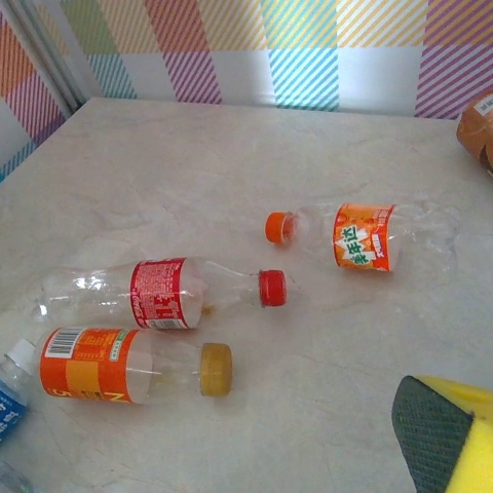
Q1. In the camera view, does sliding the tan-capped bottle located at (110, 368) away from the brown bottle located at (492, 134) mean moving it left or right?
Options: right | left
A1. left

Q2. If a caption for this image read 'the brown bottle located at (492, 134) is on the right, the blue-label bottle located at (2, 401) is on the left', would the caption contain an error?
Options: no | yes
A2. no

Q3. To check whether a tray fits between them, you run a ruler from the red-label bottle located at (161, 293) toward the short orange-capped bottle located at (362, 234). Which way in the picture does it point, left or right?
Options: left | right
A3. right

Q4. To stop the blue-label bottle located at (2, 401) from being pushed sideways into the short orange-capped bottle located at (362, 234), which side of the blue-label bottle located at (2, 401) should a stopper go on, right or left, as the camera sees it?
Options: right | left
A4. right

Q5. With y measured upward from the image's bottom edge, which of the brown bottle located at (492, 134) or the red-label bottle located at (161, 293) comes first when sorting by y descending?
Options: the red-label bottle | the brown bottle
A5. the brown bottle

